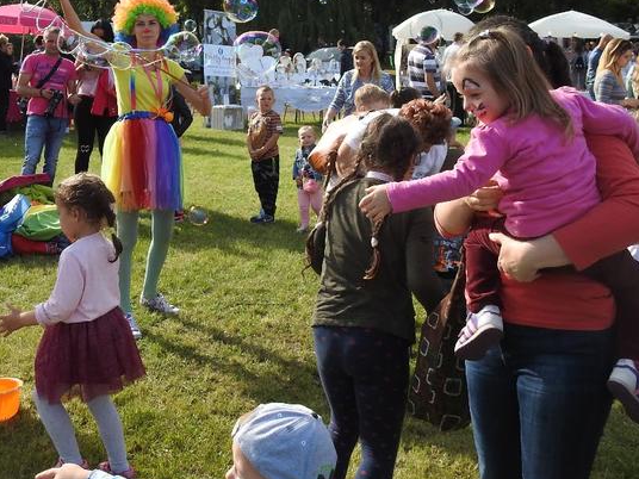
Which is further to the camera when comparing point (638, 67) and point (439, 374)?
point (638, 67)

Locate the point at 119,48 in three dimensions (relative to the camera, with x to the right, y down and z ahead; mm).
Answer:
(-1149, -1102, 5144)

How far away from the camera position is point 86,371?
3.55 meters

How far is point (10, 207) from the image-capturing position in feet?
24.7

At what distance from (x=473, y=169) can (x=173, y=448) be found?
230 cm

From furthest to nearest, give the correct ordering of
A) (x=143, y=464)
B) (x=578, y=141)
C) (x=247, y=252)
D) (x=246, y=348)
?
(x=247, y=252), (x=246, y=348), (x=143, y=464), (x=578, y=141)

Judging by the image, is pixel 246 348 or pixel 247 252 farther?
pixel 247 252

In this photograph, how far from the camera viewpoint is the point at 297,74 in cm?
1868

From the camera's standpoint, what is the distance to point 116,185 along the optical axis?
5.30 meters

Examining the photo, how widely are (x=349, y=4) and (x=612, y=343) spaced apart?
3210cm

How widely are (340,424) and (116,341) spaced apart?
105cm

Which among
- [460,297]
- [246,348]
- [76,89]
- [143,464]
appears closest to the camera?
[460,297]

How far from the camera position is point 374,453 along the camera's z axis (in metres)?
3.00

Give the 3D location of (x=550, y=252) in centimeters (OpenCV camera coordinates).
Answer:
(58, 3, 233)

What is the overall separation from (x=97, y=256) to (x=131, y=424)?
1067 millimetres

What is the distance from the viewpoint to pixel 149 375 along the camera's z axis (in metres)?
4.86

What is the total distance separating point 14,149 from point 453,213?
1173 cm

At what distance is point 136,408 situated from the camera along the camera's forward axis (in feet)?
14.5

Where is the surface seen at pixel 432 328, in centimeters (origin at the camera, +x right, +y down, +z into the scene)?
(35, 28, 289)

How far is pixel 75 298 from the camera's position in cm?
349

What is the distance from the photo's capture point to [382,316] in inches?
117

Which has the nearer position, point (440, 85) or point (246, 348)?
point (246, 348)

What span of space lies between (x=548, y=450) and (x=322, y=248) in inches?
46.2
